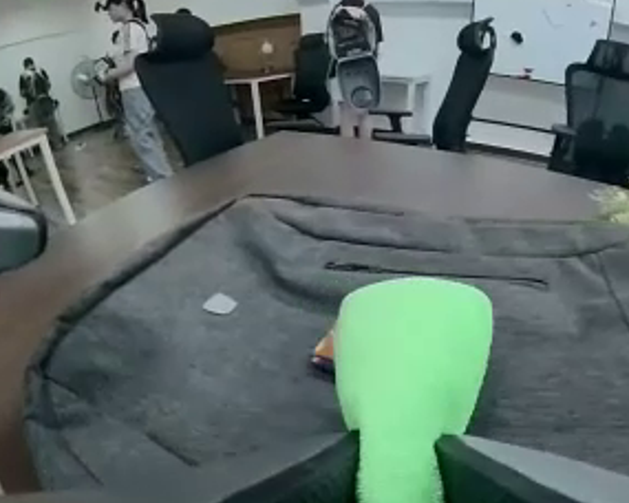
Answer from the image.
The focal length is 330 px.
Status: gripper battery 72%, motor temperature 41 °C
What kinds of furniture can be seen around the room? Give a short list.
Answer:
Tables, office chairs
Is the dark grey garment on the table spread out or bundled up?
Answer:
Spread out
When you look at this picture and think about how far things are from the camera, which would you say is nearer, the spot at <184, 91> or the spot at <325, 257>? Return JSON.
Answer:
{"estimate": "spot at <325, 257>"}
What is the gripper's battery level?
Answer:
72%
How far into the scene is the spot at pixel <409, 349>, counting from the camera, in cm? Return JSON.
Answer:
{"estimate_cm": 10.8}
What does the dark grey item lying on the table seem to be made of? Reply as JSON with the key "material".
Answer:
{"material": "fabric"}
